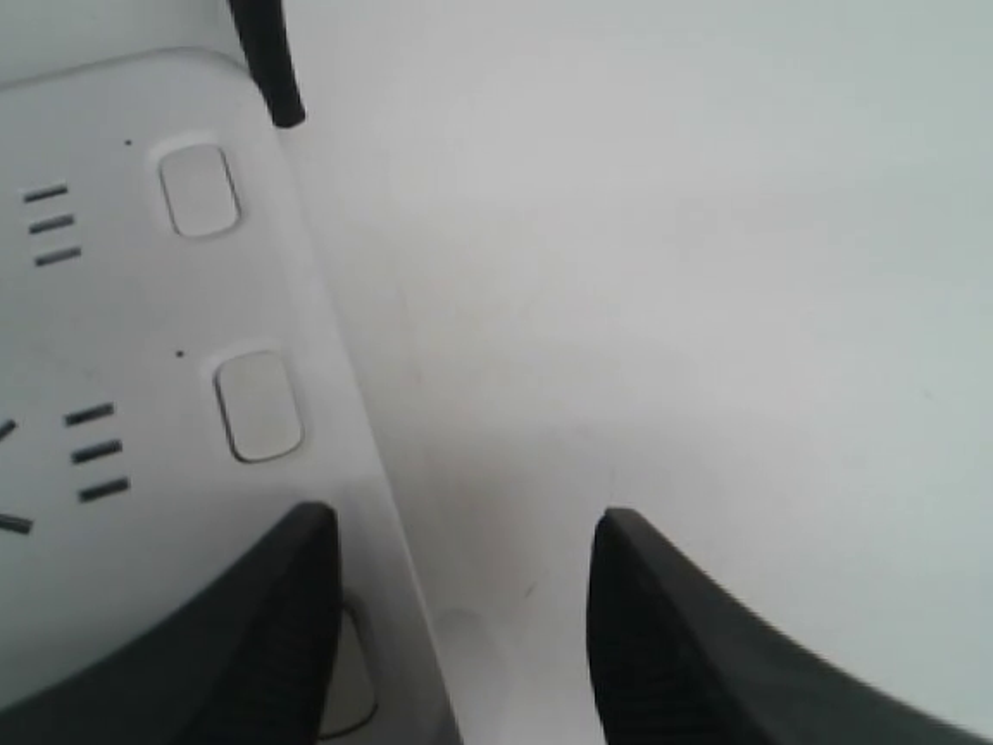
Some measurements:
Query: to reach the strip at <111, 345> do the jaws go right?
Result: No
Query: How far off are the gripper fingertips from the half-hidden switch at <352, 682>?
Result: 2 cm in a straight line.
Query: Would moving the gripper 4 cm in its pointing direction leave it still before the strip at <111, 345>?
Result: No
